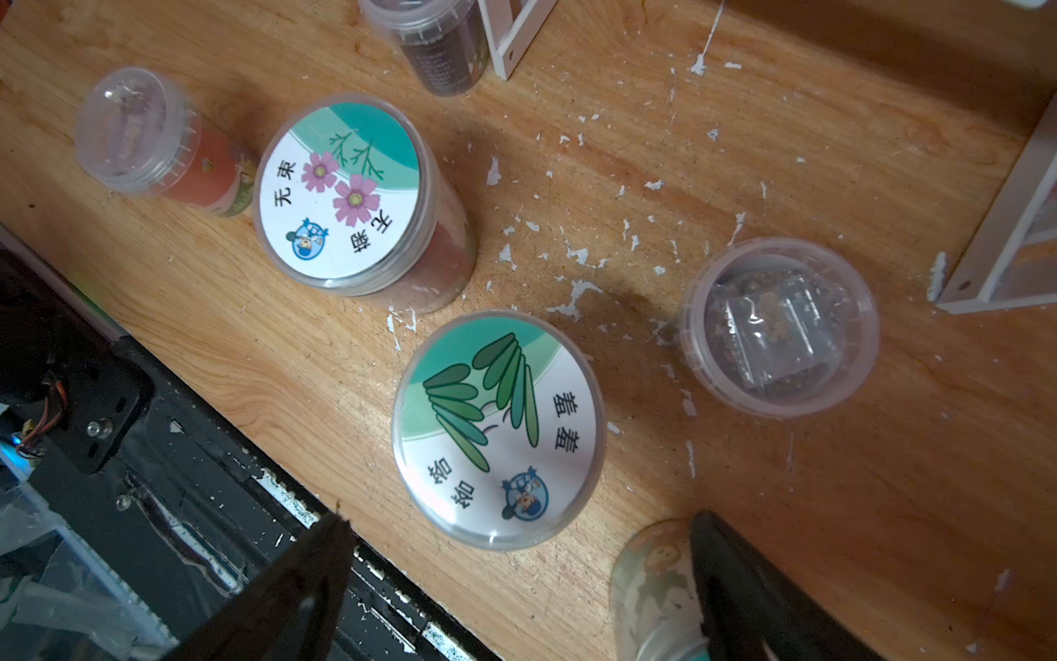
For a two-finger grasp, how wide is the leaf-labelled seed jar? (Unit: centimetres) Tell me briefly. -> I'd put it at 8.2 centimetres.
